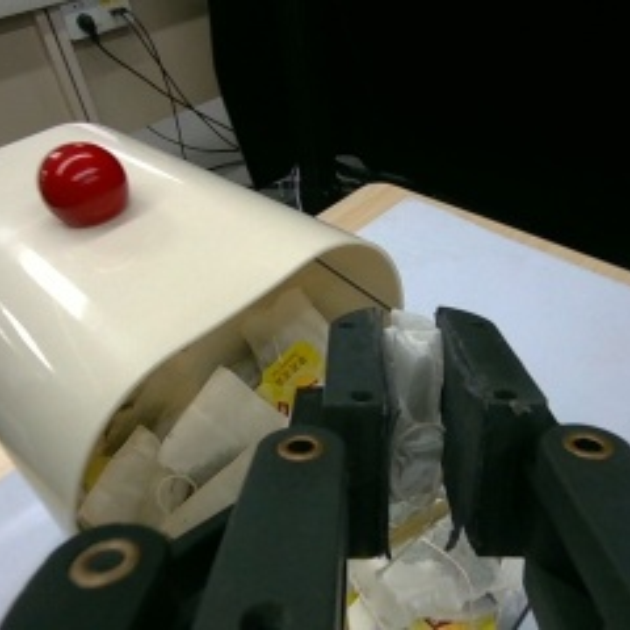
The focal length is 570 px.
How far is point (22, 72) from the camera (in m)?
1.33
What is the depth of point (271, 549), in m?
0.05
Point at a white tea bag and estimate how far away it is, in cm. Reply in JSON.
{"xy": [413, 395], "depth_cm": 10.1}
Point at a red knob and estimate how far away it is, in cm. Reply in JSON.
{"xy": [82, 185], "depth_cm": 17.0}
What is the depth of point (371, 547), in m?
0.08
